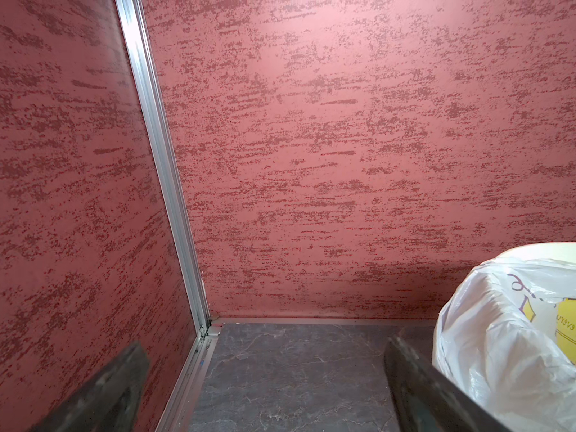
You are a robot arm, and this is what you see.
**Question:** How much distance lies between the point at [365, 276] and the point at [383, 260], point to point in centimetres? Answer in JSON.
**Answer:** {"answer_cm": 5.6}

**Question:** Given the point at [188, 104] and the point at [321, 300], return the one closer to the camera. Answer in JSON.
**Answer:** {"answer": "point at [188, 104]"}

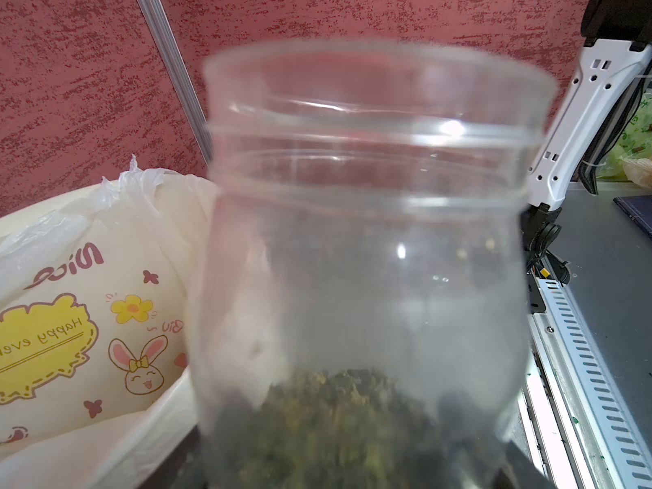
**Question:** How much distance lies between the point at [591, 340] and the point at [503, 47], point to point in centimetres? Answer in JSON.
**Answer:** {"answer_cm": 54.8}

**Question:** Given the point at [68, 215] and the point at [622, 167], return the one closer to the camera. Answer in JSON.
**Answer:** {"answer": "point at [68, 215]"}

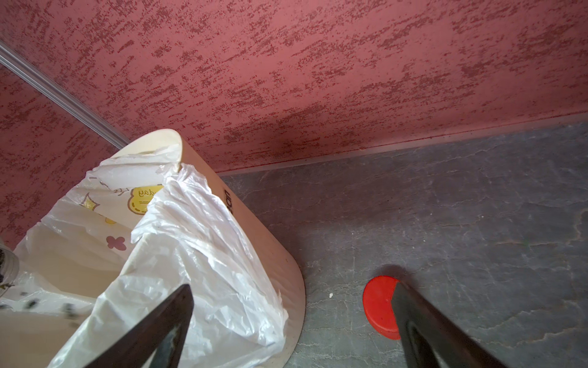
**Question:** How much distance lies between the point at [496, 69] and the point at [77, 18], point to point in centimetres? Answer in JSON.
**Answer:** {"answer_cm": 75.4}

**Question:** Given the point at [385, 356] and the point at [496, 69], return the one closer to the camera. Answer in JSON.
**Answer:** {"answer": "point at [385, 356]"}

